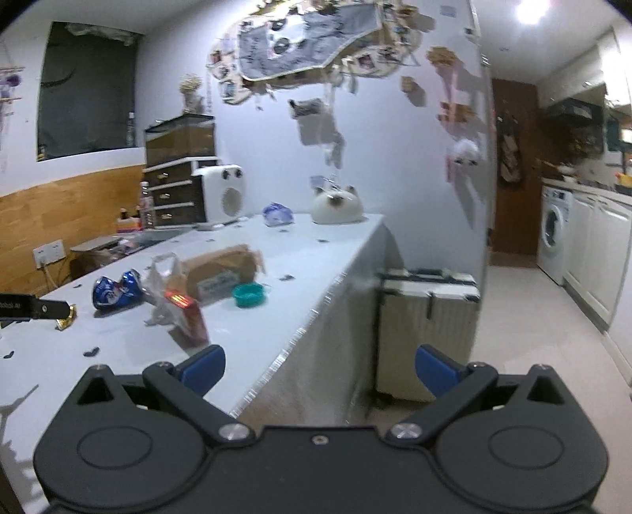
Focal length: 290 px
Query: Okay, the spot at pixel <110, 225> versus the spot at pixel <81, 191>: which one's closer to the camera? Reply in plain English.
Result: The spot at pixel <81, 191>, by the look of it.
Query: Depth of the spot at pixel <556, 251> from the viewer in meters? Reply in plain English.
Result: 2.01 metres.
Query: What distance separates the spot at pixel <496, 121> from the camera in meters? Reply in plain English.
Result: 2.35 metres.
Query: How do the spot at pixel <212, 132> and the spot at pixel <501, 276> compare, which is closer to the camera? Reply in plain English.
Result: The spot at pixel <212, 132>, it seems.
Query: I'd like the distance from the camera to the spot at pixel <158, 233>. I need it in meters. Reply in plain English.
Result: About 1.09 metres from the camera.
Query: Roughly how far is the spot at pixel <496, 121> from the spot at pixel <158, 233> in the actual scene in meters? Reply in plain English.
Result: Looks like 3.11 metres.
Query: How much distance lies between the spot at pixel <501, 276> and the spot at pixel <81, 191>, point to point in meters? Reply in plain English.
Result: The distance is about 3.08 metres.
